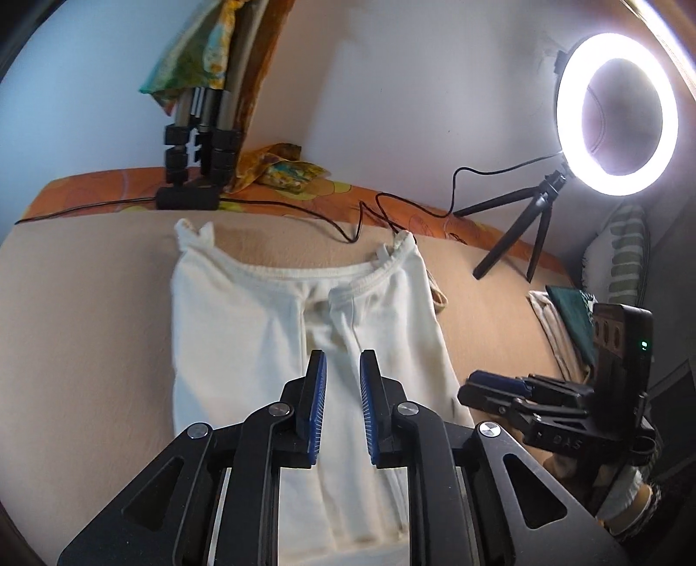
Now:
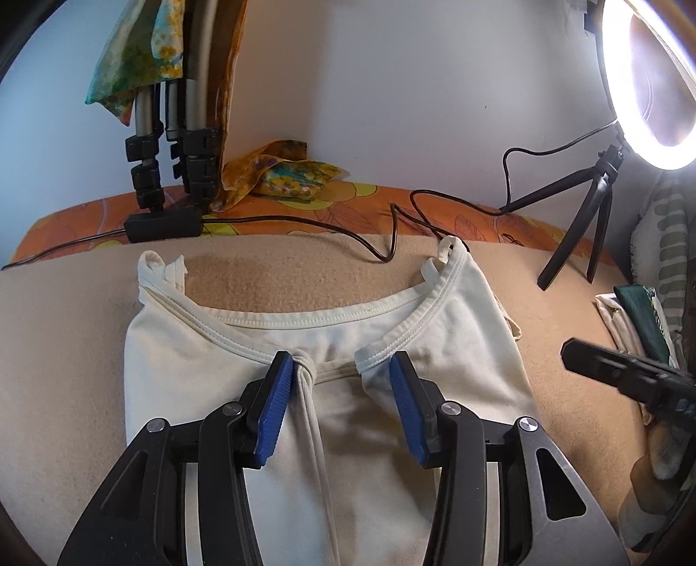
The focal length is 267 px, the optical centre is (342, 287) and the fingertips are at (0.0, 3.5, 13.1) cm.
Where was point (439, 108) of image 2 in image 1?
[407, 131]
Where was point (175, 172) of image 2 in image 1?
[196, 156]
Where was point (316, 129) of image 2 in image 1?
[310, 138]
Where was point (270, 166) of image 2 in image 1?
[273, 163]
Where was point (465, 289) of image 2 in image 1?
[407, 267]
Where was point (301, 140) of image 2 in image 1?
[297, 144]
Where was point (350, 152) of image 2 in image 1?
[335, 157]
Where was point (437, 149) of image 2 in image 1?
[402, 162]
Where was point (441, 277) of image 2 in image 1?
[391, 257]
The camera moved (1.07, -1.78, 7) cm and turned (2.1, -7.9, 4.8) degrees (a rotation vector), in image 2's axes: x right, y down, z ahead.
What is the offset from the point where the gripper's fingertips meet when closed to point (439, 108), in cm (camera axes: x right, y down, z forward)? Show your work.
Match in image 1: (407, 131)
Lens distortion: too large to triangulate
Depth by eye ≈ 19.3 cm
Right of the camera ≈ 9.0 cm
Down from the camera ≈ -16.5 cm
From the fingertips = (right, down, depth) − fingertips = (9.0, -16.5, 19.3) − (0.0, 3.5, 13.1) = (9.0, -20.0, 6.2) cm
Between the fingers? no
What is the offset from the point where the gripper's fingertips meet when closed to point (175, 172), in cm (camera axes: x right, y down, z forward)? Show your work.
Match in image 1: (196, 156)
Lens distortion: significant, but it mostly cancels in the depth
With the camera's turn undone = (196, 156) rotated by (-2.1, 7.9, -4.8) degrees = (234, 186)
Shift in x = 234 − 175 = 59 px
Pixels from centre = 234 − 342 = -108 px
Depth = (focal length × move right − pixels from centre × move ahead) ÷ shift = (267 × 1.07 − (-108) × 7) ÷ 59 = (285.69 − (-756)) ÷ 59 = 1041.69 ÷ 59 = 17.7 cm
Right of the camera ≈ -14.1 cm
Down from the camera ≈ -9.7 cm
From the fingertips = (right, down, depth) − fingertips = (-14.1, -9.7, 17.7) − (0.0, 3.5, 13.1) = (-14.1, -13.2, 4.6) cm
Between the fingers? no
